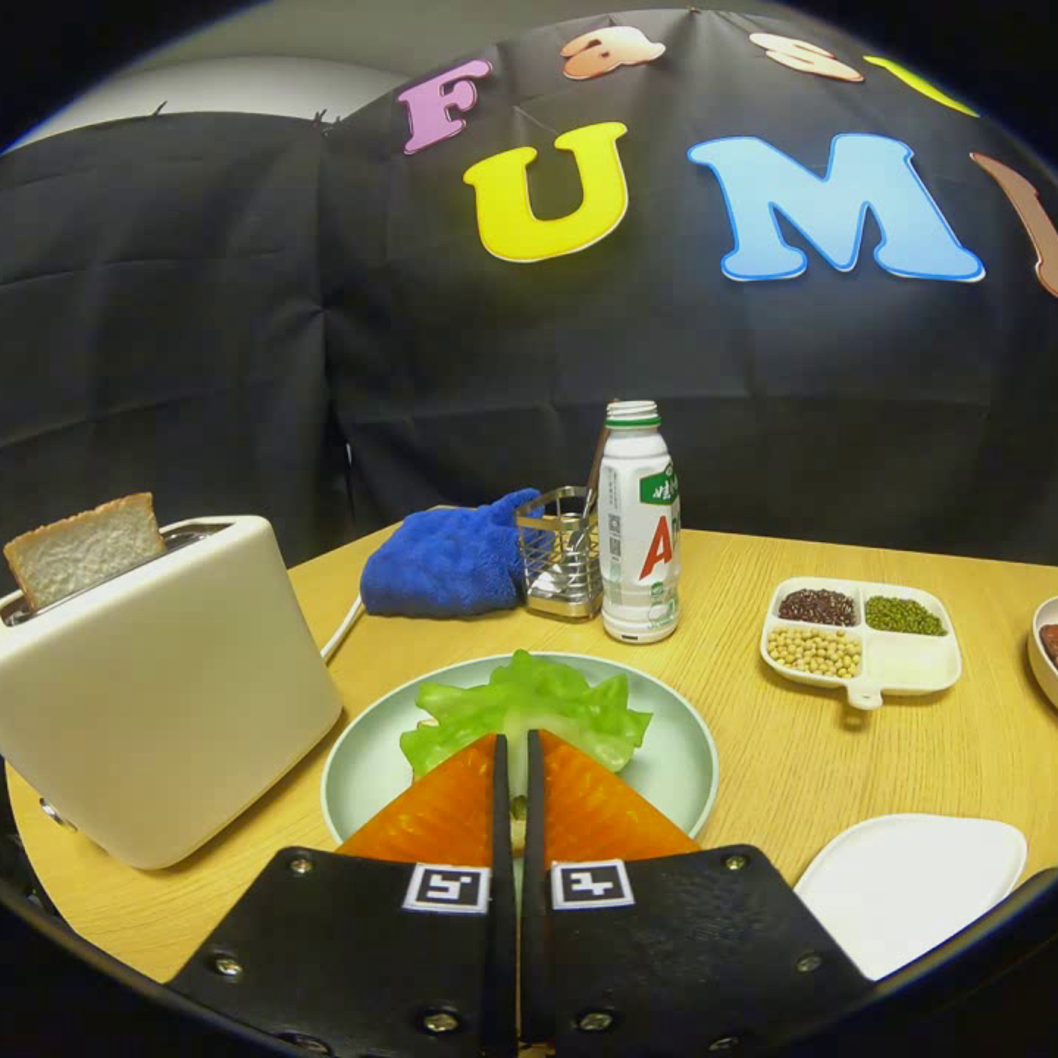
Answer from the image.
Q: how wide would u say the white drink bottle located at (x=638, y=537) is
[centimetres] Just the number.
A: 6.2
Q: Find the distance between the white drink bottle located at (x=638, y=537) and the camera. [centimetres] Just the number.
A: 33.9
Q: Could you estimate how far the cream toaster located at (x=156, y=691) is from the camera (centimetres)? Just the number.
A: 17.0
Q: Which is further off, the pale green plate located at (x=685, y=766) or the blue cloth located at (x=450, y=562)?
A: blue cloth
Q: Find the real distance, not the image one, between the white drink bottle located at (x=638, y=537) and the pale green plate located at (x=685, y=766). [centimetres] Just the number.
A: 18.6
